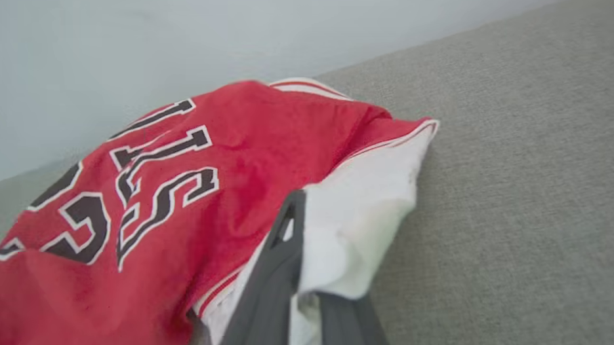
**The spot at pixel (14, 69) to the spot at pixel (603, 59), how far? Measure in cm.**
roughly 74.6cm

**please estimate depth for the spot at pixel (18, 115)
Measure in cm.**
roughly 59.1cm

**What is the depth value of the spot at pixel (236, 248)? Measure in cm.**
roughly 16.8cm

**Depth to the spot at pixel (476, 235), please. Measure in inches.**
roughly 6.2in

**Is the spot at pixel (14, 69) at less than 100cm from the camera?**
yes

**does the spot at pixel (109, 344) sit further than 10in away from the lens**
no

